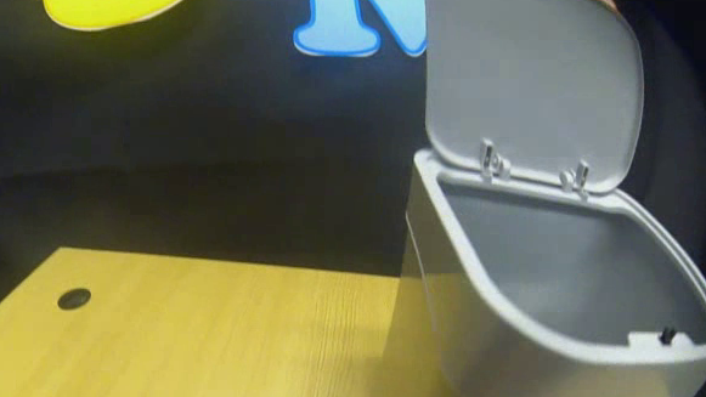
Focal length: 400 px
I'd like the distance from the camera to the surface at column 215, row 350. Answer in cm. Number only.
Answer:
38.0
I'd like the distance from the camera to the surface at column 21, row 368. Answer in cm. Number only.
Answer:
28.4
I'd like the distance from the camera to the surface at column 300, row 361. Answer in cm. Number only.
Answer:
38.6
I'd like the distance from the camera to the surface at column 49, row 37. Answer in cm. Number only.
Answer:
39.4
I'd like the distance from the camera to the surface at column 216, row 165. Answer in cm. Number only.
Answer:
50.5
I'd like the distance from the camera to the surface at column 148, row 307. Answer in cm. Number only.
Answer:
42.9
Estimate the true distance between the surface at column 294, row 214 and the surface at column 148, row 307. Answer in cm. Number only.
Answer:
24.6
